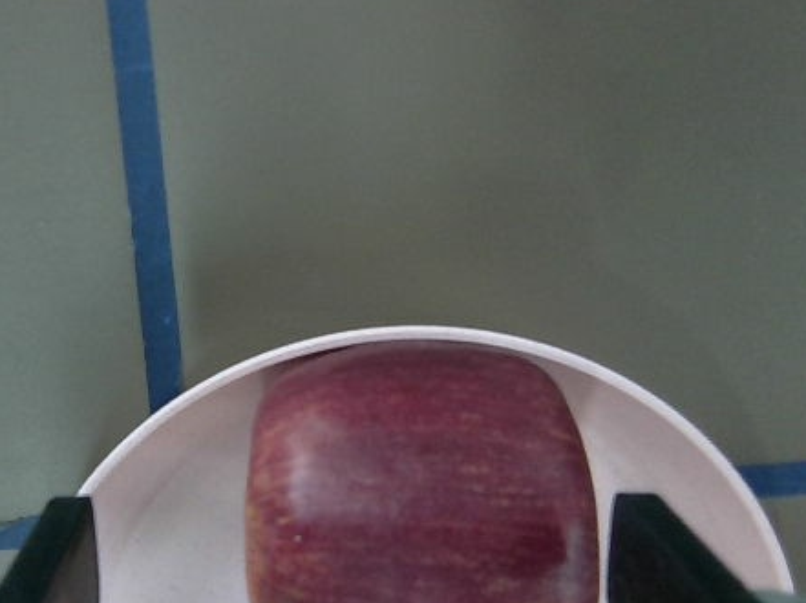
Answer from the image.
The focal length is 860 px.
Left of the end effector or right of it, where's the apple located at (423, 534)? right
